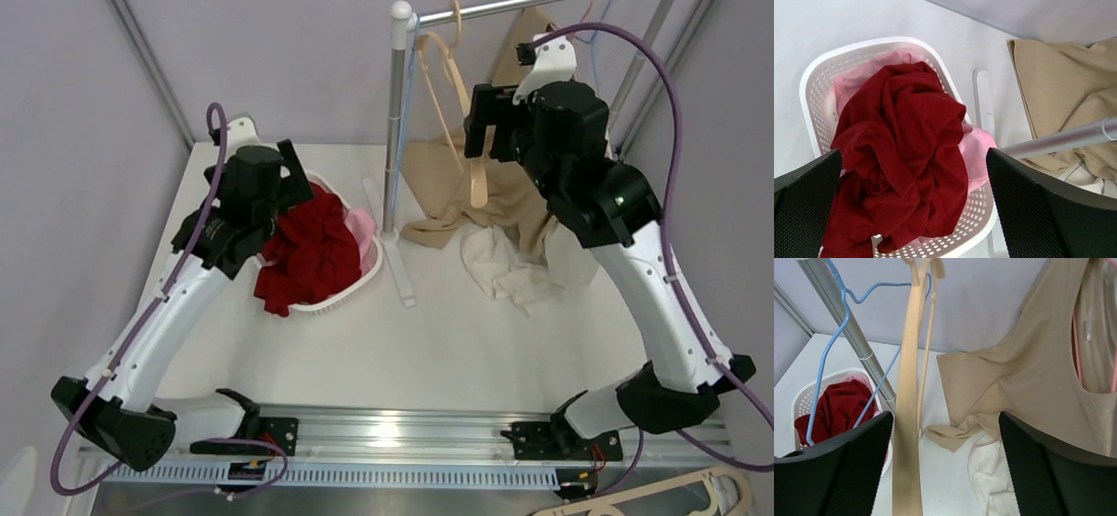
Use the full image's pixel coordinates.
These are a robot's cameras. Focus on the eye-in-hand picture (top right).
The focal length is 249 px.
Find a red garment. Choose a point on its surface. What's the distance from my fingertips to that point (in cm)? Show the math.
Where the fingertips would meet: pixel (912, 153), depth ~ 14.9 cm
Red garment: pixel (901, 154), depth ~ 34.5 cm
Ahead = object depth - fingertip depth = 34.5 - 14.9 = 19.6 cm
Right of the fingertips ~ -1.7 cm
Down from the fingertips ~ 2.4 cm
Total distance = sqrt(ahead**2 + right**2 + down**2) = sqrt(19.6**2 + (-1.7)**2 + 2.4**2) = 19.8 cm
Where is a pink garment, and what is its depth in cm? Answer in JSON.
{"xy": [860, 77], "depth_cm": 45.0}
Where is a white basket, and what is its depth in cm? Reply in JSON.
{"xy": [815, 77], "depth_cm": 39.4}
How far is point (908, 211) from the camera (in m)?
0.325
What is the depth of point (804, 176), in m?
0.101
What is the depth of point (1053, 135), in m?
0.320
